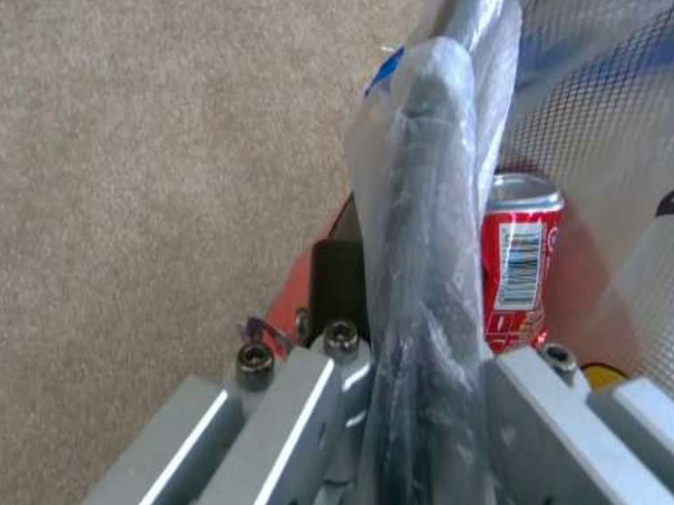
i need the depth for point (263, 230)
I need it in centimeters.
42.0 cm.
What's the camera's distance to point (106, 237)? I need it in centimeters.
37.4 cm.
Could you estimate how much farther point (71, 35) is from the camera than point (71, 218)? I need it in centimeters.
7.0 cm.
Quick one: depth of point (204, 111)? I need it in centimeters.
45.3 cm.
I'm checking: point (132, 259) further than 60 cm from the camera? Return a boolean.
False
